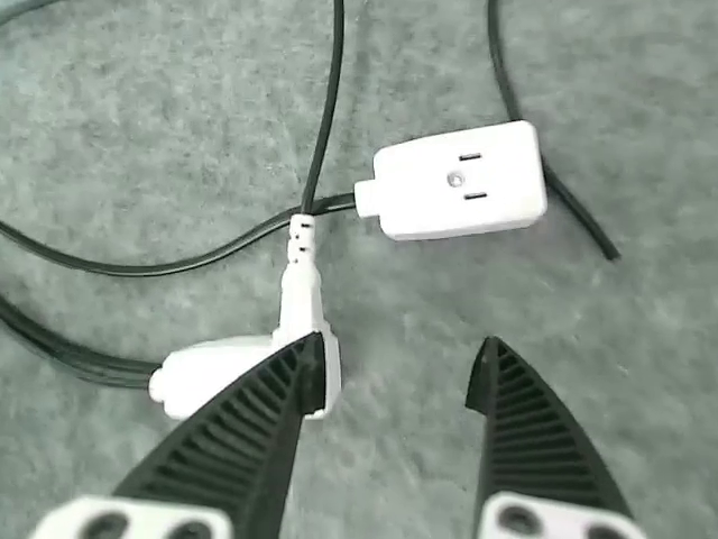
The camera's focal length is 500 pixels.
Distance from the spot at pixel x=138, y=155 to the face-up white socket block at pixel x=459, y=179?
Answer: 119 mm
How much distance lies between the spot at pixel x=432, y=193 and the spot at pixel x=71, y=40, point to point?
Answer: 156 mm
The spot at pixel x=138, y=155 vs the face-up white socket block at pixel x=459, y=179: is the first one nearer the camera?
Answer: no
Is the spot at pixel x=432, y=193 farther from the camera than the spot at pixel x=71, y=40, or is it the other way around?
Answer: the spot at pixel x=71, y=40
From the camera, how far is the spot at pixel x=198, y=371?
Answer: 155 mm
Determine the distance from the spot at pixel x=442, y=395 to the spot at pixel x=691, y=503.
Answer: 83 mm
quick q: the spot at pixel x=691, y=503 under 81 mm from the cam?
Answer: no
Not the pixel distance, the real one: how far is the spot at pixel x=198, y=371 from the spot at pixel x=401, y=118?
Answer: 109 mm
